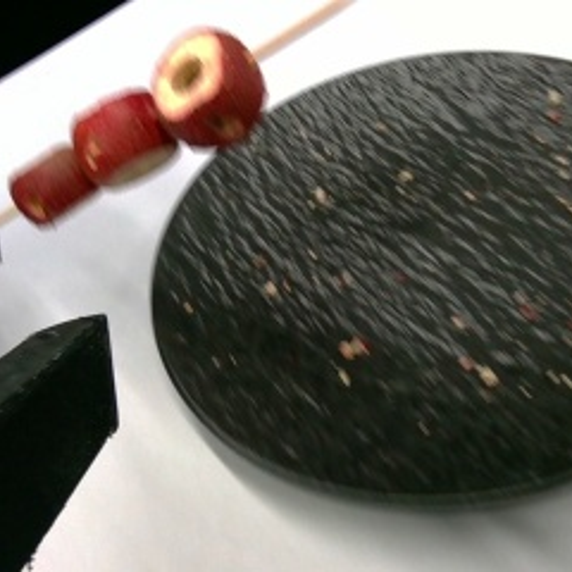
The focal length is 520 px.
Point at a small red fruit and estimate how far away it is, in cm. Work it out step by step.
Location: (210, 94)
Edge pixels: (153, 88), (263, 88)
Apparent size = 263 - 153 = 110 px
Real size ≈ 3.0 cm
Distance = focal length · real size / apparent size = 520 · 3.0 / 110 = 14.2 cm
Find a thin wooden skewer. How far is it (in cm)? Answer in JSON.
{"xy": [294, 29], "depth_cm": 35.2}
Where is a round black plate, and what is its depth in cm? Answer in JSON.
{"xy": [473, 201], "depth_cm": 20.4}
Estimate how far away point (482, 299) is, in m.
0.177
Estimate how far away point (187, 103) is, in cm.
13.3
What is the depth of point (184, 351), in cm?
18.5
